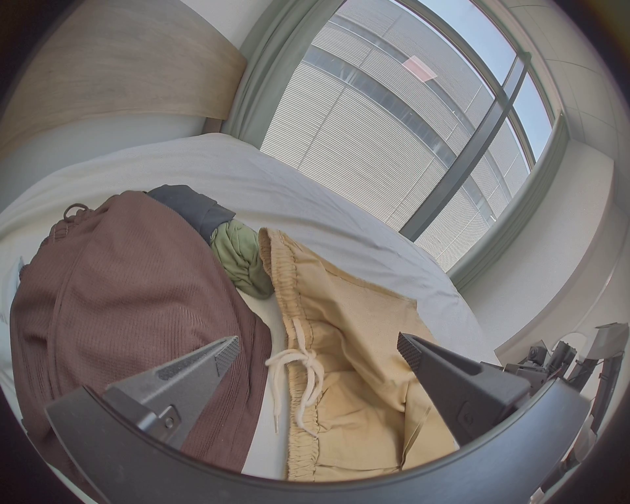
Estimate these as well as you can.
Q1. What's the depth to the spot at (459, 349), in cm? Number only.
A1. 40.7

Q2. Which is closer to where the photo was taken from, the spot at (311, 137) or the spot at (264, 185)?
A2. spot at (264, 185)

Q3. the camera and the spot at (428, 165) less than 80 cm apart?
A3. No.

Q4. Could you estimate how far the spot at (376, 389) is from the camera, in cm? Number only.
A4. 15.6

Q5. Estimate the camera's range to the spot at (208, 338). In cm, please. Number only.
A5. 12.5

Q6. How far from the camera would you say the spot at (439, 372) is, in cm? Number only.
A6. 5.1

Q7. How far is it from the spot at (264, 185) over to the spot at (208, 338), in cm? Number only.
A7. 50.6

